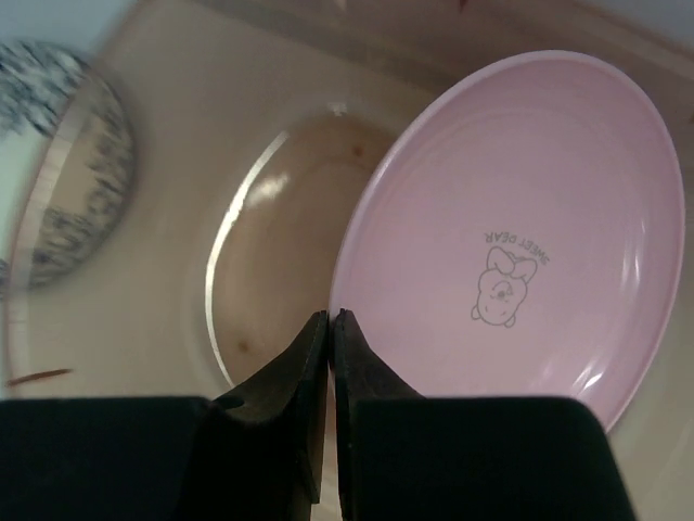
1. Determine whether pixel (155, 64) is positioned at a distance of less than 55 cm from the camera.
A: No
B: Yes
B
2. What is the distance between the camera and pixel (288, 163)?
A: 92 cm
B: 58 cm
C: 147 cm
D: 36 cm
D
3. So how far away from us is pixel (488, 315) in this picture?
A: 18 cm
B: 34 cm
A
4. Quick one: depth of pixel (463, 318)?
A: 41 cm
B: 18 cm
C: 27 cm
B
